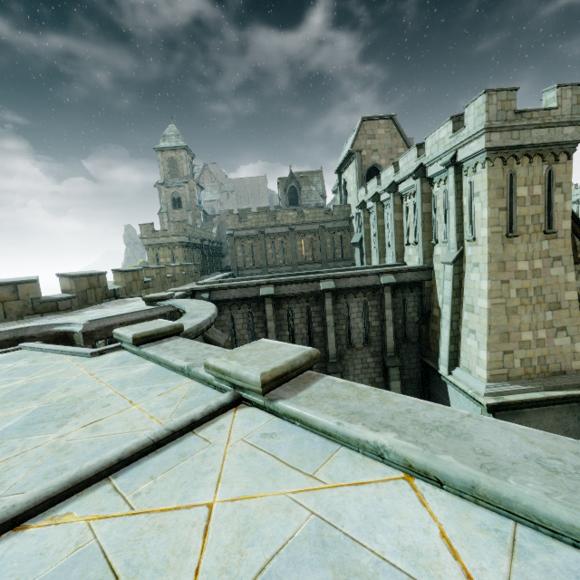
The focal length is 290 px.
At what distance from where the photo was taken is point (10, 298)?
1039 cm

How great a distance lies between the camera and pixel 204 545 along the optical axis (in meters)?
1.53

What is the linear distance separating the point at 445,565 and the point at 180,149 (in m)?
58.7

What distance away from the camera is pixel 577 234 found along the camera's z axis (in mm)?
14016

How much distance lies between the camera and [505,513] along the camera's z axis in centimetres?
152

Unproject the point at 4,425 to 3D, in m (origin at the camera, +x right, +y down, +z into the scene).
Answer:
(-2.94, 1.40, 2.99)

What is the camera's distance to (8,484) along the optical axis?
6.96 feet

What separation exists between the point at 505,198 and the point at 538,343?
20.2 ft

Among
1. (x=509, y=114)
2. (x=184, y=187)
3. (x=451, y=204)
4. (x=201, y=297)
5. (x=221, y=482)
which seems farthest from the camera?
(x=184, y=187)

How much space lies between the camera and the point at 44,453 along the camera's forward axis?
2.45 meters

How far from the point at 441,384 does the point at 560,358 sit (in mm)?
4969

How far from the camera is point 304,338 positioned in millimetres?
16234

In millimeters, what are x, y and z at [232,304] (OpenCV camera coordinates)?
(-3125, 763, 15750)

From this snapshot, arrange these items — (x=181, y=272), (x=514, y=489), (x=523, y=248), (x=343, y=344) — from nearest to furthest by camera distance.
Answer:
(x=514, y=489) < (x=523, y=248) < (x=343, y=344) < (x=181, y=272)

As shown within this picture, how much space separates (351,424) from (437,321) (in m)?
15.3

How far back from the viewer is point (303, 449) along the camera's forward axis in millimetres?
2209

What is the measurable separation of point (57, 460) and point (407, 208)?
777 inches

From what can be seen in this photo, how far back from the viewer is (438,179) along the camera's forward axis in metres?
14.6

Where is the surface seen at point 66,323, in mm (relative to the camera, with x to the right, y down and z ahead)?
(-6776, 1031, 8797)

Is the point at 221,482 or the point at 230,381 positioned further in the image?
the point at 230,381

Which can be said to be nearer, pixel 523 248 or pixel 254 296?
pixel 523 248

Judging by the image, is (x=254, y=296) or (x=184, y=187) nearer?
(x=254, y=296)

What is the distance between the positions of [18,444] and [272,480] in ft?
8.01
